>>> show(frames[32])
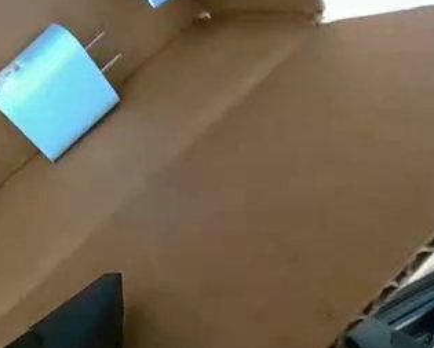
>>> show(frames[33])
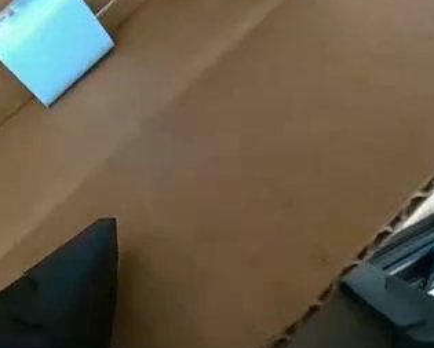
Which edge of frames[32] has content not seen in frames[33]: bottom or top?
top

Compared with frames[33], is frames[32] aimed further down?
no

